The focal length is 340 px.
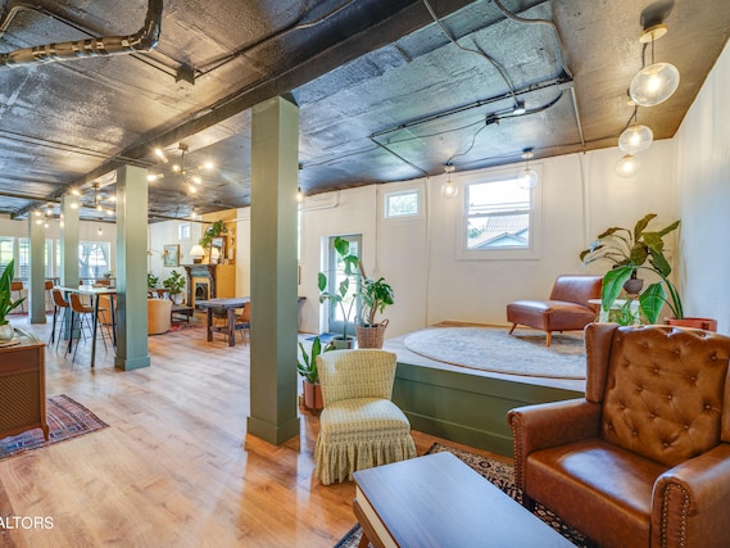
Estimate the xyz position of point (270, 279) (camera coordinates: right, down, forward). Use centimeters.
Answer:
(-75, 4, 260)

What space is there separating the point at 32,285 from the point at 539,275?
10227 mm

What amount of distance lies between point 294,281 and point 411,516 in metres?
1.86

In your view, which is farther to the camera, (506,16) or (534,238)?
(534,238)

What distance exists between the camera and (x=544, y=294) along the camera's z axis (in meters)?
4.80

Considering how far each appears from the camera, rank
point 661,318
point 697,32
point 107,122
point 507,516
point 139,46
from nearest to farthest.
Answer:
point 507,516 → point 139,46 → point 697,32 → point 107,122 → point 661,318

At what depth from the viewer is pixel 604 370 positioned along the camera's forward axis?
1954 millimetres

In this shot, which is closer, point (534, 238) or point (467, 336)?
point (467, 336)

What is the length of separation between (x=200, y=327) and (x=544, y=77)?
7610mm

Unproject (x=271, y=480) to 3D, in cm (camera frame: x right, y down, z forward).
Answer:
(-60, 131, 210)

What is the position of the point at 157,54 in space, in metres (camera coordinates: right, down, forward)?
(-1.51, -1.59, 2.36)

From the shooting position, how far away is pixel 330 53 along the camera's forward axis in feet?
7.58

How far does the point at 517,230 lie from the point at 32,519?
553 centimetres

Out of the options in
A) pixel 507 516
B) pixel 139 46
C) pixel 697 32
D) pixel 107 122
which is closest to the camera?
pixel 507 516

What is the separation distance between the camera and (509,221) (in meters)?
5.06

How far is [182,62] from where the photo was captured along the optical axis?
8.10ft

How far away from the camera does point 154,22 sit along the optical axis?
1.77 metres

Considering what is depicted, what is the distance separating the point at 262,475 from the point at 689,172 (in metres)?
4.54

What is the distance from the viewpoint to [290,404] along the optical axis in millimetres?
2654

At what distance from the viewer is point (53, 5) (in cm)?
189

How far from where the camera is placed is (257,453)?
241 centimetres

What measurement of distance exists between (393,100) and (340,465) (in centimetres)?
299
